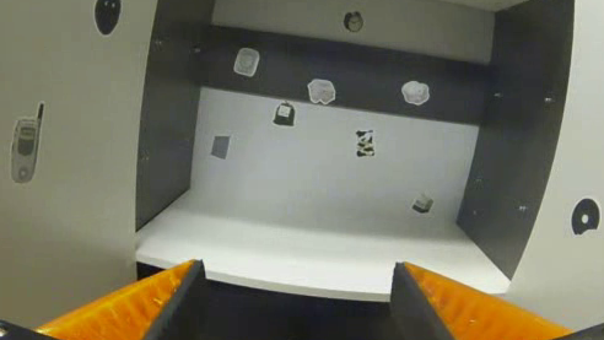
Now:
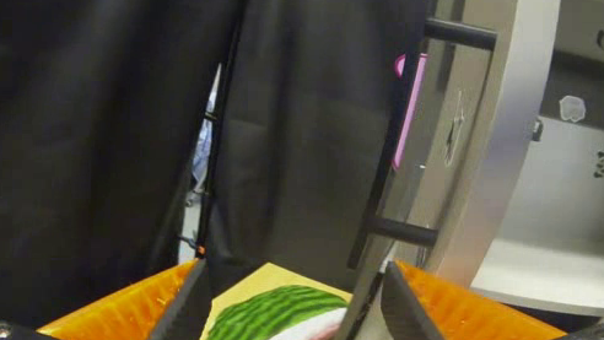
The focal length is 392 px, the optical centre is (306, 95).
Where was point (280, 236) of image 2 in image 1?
hidden
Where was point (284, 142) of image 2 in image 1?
hidden
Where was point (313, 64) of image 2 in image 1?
hidden
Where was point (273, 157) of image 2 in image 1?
hidden
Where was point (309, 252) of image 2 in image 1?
hidden
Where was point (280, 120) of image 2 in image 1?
hidden
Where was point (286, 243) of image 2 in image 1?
hidden
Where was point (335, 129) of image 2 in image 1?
hidden
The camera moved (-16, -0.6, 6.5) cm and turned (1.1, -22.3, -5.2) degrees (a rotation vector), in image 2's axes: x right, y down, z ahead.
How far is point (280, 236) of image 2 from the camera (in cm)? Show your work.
Match in image 1: hidden, so can't triangulate
Depth ≈ 80.4 cm
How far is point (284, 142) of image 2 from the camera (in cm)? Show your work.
Match in image 1: hidden, so can't triangulate
Depth ≈ 77.8 cm
